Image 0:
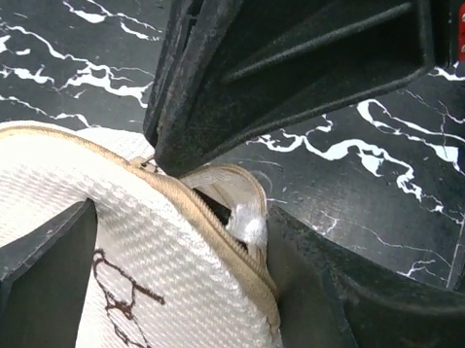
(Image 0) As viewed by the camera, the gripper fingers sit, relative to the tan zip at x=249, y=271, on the left.
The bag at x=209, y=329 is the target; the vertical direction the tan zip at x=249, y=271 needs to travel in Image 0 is down.
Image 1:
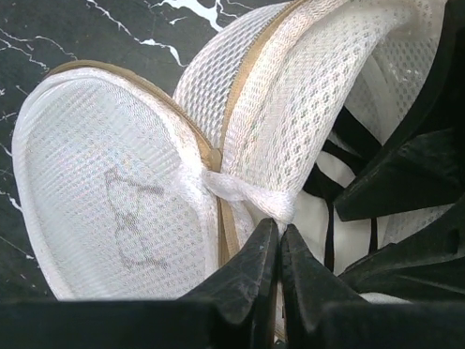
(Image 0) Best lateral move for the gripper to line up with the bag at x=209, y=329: right.
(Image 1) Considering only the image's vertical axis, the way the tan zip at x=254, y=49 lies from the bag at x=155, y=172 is up.
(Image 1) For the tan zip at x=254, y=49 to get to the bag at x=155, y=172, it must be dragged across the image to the left.
